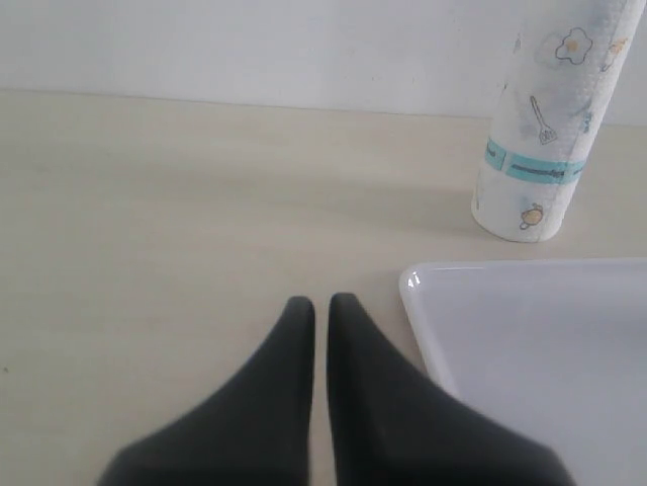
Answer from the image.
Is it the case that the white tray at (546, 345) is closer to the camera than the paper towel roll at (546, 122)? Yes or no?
Yes

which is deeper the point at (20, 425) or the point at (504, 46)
The point at (504, 46)

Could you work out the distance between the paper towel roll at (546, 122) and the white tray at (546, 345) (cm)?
17.1 cm

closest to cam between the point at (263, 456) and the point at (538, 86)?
The point at (263, 456)

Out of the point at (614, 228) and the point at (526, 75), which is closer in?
The point at (526, 75)

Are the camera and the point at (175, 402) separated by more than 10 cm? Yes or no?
Yes

